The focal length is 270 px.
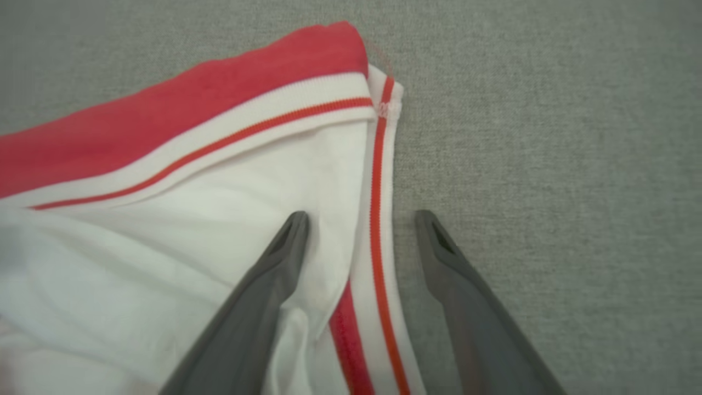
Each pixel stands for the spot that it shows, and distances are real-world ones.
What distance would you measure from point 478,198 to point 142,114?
0.472 feet

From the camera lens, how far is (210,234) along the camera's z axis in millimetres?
101

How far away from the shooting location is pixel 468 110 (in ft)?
0.34

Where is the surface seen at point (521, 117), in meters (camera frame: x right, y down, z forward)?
(0.065, -0.030, 0.100)

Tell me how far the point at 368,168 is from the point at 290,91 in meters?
0.04

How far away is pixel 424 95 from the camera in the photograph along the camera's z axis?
10.7 centimetres

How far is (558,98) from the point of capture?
0.333 feet

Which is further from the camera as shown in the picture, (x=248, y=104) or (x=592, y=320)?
(x=248, y=104)

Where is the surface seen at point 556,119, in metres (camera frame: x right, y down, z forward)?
(0.078, -0.029, 0.099)

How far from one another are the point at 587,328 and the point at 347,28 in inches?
5.53

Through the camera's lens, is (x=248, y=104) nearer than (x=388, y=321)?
No

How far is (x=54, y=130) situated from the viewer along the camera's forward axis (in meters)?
0.12

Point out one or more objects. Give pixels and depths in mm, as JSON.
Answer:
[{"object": "white inner fabric", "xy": [192, 220], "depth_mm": 104}]

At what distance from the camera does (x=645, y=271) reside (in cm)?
8.3

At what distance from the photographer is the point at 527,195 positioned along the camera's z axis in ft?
0.30

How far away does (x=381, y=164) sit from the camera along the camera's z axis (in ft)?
0.33

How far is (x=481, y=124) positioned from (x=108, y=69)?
178 mm
